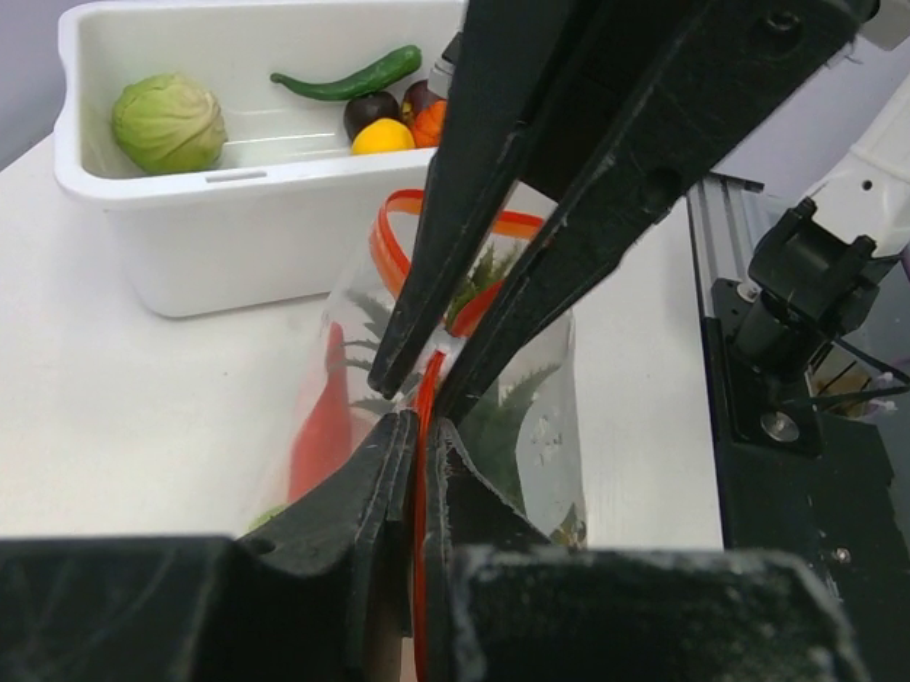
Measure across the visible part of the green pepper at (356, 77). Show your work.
True size ≈ 14.4 cm
Opposite edges: (289, 91), (420, 64)
Size in pixels = √((420 - 289)² + (91 - 64)²) = 134 px
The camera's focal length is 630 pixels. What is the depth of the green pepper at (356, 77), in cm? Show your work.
Depth = focal length × true size / size in pixels = 630 × 14.4 / 134 = 67.7 cm
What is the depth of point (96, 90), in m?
0.54
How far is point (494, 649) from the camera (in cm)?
3.1
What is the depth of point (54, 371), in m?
0.47
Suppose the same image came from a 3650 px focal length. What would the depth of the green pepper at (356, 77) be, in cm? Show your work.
Depth = focal length × true size / size in pixels = 3650 × 14.4 / 134 = 392.2 cm
